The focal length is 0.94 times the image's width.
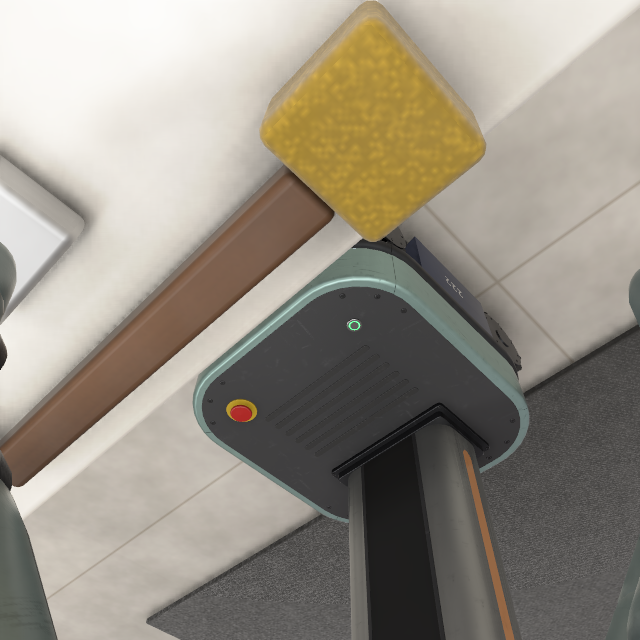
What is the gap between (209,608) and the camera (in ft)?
5.573

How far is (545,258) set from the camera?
1.057m

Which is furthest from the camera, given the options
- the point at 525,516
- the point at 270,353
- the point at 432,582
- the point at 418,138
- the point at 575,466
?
the point at 525,516

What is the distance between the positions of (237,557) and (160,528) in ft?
0.723

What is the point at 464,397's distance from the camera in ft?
2.996

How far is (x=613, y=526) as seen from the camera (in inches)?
57.19

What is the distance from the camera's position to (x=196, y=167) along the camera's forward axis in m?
0.178

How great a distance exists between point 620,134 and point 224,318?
919mm

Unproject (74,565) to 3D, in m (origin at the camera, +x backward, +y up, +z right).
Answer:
(-1.627, -0.661, -0.661)

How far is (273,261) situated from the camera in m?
0.170

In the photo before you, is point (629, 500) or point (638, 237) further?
point (629, 500)

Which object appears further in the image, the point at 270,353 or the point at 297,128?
the point at 270,353

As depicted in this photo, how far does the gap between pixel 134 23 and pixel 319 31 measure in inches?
1.88

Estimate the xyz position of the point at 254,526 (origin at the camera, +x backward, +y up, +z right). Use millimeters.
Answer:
(-1514, -517, -164)

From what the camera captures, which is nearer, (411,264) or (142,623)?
(411,264)

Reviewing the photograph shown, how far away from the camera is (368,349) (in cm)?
86.2

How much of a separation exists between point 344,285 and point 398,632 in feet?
1.420

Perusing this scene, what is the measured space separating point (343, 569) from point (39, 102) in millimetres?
1584

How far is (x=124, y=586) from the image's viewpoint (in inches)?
66.20

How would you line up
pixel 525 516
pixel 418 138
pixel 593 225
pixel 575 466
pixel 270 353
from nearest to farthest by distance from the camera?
1. pixel 418 138
2. pixel 270 353
3. pixel 593 225
4. pixel 575 466
5. pixel 525 516

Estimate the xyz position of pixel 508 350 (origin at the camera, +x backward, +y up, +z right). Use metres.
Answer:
(-1.065, -0.054, 0.332)

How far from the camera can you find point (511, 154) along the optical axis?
95.0 centimetres

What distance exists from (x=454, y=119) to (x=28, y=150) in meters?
0.121
